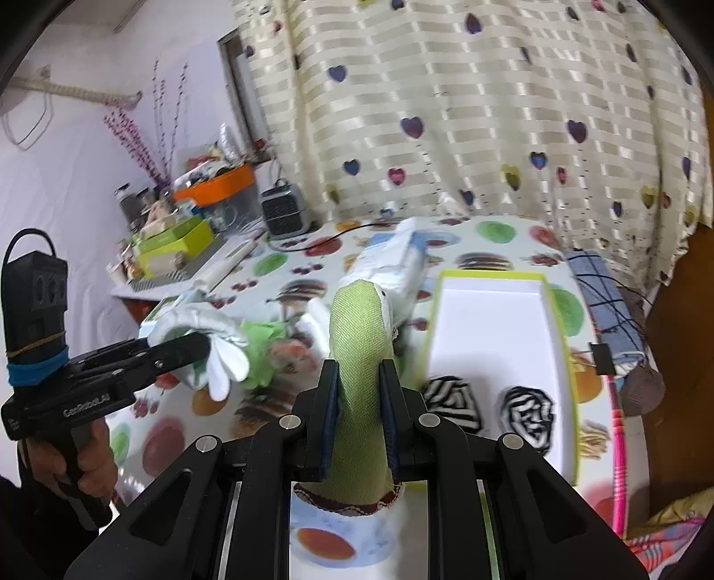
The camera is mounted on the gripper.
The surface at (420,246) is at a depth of 0.39 m.
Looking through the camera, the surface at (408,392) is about 0.10 m away.
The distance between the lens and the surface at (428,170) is 0.67 m.
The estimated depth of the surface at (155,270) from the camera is 0.65 m.
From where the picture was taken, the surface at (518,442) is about 0.06 m away.
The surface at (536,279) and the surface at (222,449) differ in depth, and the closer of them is the surface at (222,449).
